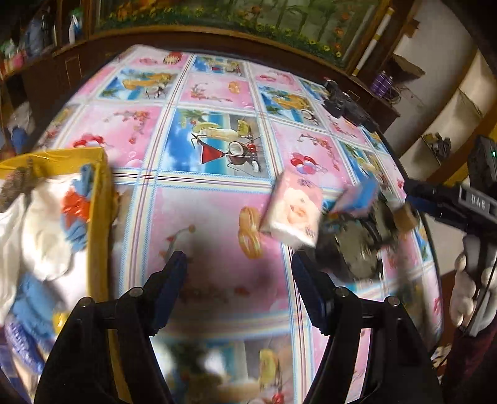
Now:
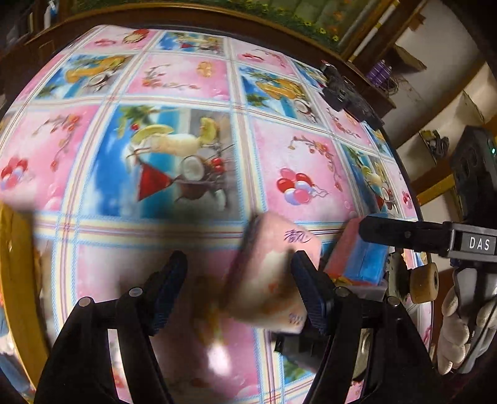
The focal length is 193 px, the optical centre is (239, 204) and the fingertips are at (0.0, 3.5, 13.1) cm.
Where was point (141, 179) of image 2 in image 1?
[203, 152]
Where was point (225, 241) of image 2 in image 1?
[260, 189]
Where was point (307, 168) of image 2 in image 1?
[311, 154]
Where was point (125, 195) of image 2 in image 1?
[192, 160]
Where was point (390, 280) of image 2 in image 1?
[377, 216]
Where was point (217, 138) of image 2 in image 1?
[249, 132]
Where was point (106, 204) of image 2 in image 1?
[179, 164]
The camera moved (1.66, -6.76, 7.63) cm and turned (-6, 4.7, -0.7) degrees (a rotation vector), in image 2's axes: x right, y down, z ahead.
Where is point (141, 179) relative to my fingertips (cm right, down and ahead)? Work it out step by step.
Same point in image 1: (203, 152)
Lens distortion: large, but it has little effect on this depth
Corrected for the turn = (203, 152) rotated by (6, -4.7, 0.7) degrees = (186, 128)
Disparity in y = 128 - 179 = -51 px
Pixels from centre = 128 - 204 = -76 px
Depth = (focal length * move down - pixels from centre * move ahead) / disparity = (193 * (-6.76) - (-76) * 7.63) / (-51) = (-1304.68 - (-579.88)) / (-51) = -724.8 / (-51) = 14.2 cm
Right of the camera ≈ -8.0 cm
Down from the camera ≈ -2.0 cm
From the fingertips = (right, down, depth) - fingertips = (-8.0, -2.0, 14.2) - (0.0, 3.5, 13.1) = (-8.0, -5.5, 1.1) cm
Is that point where the fingertips would close? no
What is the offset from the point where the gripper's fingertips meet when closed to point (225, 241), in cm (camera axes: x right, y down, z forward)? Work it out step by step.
Same point in image 1: (260, 189)
Lens distortion: small
Corrected for the turn = (260, 189) rotated by (6, -4.7, 0.7) degrees = (245, 169)
Disparity in y = 169 - 241 = -72 px
Pixels from centre = 169 - 204 = -35 px
Depth = (focal length * move down - pixels from centre * move ahead) / disparity = (193 * (-6.76) - (-35) * 7.63) / (-72) = (-1304.68 - (-267.05)) / (-72) = -1037.63 / (-72) = 14.4 cm
Right of the camera = (x - centre x) * depth / focal length = (225 - 239) * 14.4 / 193 = -1.0 cm
Down from the camera = (y - centre y) * depth / focal length = (241 - 204) * 14.4 / 193 = 2.8 cm
From the fingertips = (right, down, depth) - fingertips = (-1.0, 2.8, 14.4) - (0.0, 3.5, 13.1) = (-1.0, -0.7, 1.3) cm
Is that point where the fingertips would close? maybe
